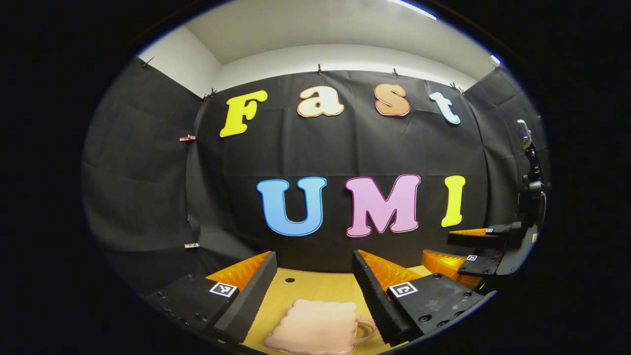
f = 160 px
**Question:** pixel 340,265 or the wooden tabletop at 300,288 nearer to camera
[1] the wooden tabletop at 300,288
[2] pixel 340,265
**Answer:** 1

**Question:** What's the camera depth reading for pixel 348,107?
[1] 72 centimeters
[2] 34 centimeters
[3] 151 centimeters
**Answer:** 1

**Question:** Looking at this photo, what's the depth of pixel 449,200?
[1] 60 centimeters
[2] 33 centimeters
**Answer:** 1

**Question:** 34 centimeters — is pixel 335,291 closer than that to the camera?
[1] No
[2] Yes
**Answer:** 1

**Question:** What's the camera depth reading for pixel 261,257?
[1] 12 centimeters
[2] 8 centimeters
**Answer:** 1

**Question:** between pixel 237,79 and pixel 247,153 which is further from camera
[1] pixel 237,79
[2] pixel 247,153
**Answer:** 1

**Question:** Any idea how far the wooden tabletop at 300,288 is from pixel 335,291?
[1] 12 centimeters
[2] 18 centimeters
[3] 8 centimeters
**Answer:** 2

